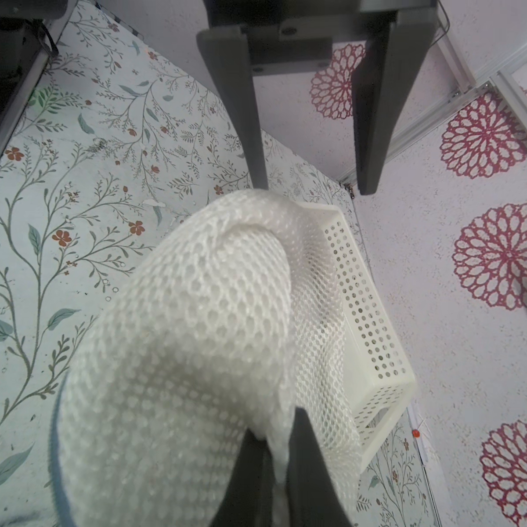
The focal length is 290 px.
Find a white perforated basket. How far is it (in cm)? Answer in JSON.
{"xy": [380, 383], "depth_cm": 55.2}
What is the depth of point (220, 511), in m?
0.061
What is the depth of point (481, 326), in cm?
60.9
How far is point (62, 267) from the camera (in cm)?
28.9
